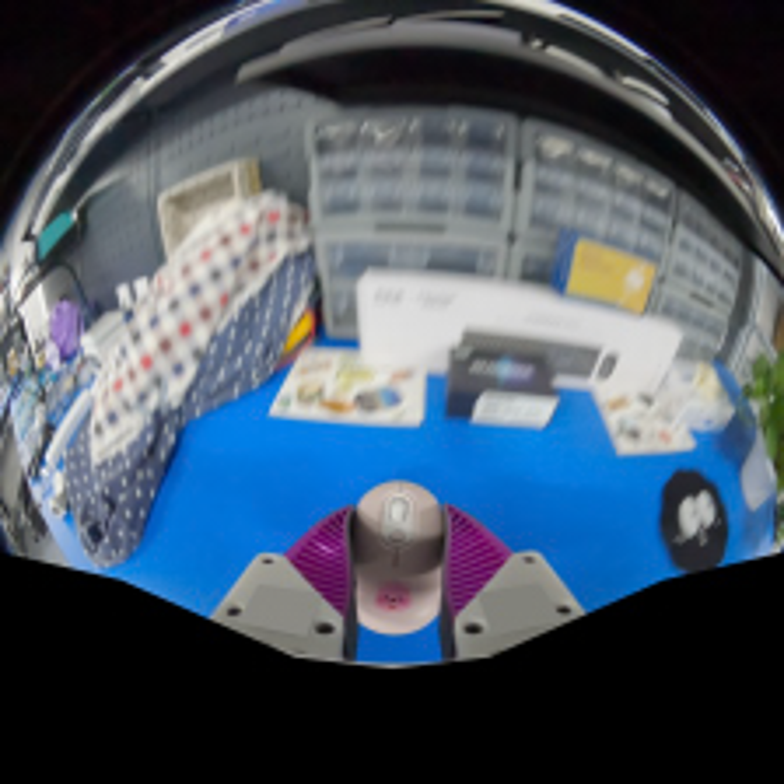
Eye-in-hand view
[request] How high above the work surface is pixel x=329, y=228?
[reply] approx. 0.206 meters
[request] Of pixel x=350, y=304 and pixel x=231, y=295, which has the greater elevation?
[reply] pixel x=231, y=295
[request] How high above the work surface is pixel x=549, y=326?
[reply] approx. 0.103 meters
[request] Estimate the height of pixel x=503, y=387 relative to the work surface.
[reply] approx. 0.052 meters
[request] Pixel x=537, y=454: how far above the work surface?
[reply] approx. 0.000 meters
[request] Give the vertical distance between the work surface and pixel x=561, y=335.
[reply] approx. 0.092 meters
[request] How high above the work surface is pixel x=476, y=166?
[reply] approx. 0.302 meters
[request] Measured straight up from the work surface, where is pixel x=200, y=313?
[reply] approx. 0.141 meters
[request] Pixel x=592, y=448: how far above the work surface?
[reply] approx. 0.000 meters
